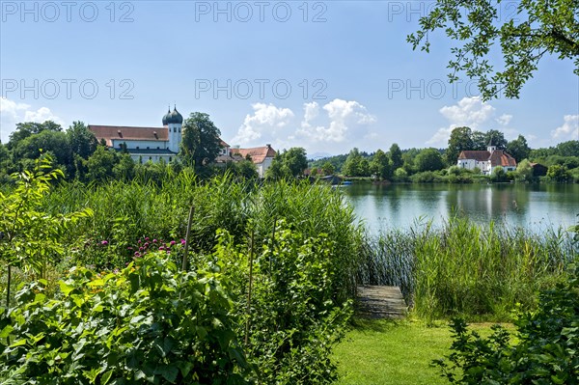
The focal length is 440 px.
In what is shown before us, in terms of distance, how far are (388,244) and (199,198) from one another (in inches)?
157

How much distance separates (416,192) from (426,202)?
14047 millimetres

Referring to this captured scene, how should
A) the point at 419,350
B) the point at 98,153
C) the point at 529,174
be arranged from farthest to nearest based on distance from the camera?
1. the point at 529,174
2. the point at 98,153
3. the point at 419,350

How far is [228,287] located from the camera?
166 cm

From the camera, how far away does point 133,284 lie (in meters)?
1.49

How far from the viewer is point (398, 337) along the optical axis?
5793 mm

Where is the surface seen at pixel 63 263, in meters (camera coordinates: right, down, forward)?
(-3.07, 0.97, 5.99)

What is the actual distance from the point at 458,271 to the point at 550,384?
5.63 metres

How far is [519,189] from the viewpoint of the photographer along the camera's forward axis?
53719 millimetres

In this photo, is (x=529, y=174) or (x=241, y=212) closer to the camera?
(x=241, y=212)

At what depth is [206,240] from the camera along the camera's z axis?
6.57 metres

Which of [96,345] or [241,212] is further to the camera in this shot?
[241,212]

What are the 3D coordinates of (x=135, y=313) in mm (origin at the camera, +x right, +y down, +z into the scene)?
(-523, 410, 1499)

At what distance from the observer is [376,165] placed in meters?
78.3

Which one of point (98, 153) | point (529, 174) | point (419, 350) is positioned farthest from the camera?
point (529, 174)

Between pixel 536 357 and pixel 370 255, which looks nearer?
pixel 536 357

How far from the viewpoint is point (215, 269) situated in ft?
6.08

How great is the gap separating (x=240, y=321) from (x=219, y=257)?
48cm

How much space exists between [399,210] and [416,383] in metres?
21.6

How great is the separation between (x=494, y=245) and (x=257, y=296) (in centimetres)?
561

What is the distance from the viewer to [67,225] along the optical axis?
350 cm

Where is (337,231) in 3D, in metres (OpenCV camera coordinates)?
(0.70, 0.57, 6.50)

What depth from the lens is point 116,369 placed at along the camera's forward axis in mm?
1469
